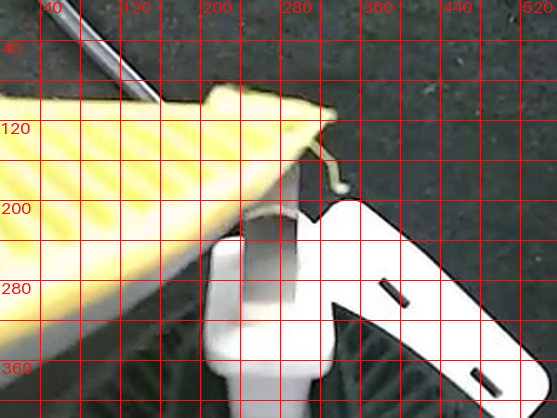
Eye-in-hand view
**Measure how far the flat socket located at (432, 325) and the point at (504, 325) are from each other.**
2.6 centimetres.

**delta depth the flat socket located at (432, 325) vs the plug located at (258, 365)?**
4.3 centimetres.

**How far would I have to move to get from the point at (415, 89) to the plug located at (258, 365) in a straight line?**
8.6 centimetres.

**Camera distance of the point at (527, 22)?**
17.5 centimetres.

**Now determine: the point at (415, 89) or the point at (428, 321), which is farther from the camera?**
The point at (415, 89).

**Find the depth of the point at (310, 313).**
10.9 centimetres.

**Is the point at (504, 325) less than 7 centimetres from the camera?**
No.

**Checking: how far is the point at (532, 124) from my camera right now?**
17.3 centimetres.

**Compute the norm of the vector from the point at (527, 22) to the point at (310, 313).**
9.5 centimetres.

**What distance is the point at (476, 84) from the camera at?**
17.3 centimetres.

